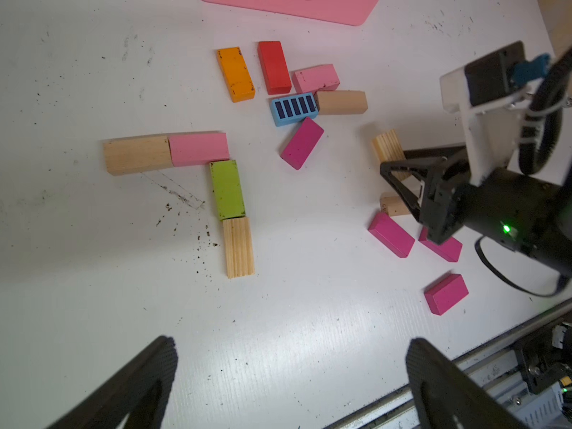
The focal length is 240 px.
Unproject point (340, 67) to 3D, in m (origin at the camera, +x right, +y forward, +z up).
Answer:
(0.079, 0.341, 0.198)

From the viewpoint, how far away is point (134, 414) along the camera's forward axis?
3.09 inches

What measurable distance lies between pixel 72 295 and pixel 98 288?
0.81 inches

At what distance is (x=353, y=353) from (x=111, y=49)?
1.401 feet

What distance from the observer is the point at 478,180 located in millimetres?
209

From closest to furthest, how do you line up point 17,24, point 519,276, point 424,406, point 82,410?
point 82,410, point 424,406, point 17,24, point 519,276

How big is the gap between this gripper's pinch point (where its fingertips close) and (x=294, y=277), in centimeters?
18.8

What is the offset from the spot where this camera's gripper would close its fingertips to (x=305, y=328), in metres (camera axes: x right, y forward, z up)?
(0.019, 0.181, -0.074)

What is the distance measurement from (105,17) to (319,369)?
44.3cm

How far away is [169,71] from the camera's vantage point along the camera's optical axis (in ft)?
0.921

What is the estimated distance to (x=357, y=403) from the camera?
0.279m

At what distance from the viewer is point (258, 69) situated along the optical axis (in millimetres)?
309

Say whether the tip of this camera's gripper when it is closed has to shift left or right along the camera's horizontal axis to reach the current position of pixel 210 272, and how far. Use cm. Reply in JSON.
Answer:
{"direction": "left", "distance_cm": 8.4}

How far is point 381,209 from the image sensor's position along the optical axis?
32.4 cm

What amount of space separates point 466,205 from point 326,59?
256mm

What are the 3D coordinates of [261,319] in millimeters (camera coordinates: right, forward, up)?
(-27, 266, -109)

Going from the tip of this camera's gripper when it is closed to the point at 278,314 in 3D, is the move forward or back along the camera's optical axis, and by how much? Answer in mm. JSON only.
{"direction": "forward", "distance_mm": 176}

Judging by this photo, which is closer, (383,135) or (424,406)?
(424,406)

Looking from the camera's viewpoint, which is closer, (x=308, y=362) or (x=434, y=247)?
(x=308, y=362)

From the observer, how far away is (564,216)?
0.167 m

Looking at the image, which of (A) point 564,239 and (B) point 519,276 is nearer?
(A) point 564,239

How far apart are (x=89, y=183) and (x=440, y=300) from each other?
43.1 centimetres

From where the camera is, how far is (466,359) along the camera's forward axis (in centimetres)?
32.5

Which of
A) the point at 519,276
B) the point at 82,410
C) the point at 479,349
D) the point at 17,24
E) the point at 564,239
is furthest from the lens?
the point at 519,276

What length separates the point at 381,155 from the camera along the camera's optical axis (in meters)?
0.314

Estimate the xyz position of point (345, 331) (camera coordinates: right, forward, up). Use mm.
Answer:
(73, 288, -132)

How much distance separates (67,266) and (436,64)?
0.560 meters
